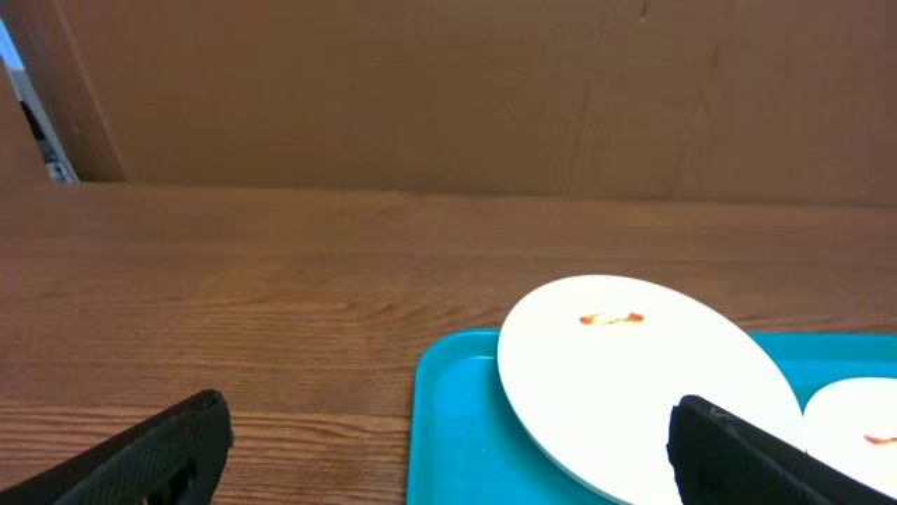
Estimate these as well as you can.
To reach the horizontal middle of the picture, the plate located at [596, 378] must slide left.
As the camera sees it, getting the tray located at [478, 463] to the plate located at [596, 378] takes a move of 86 mm right, 36 mm up and 53 mm forward.
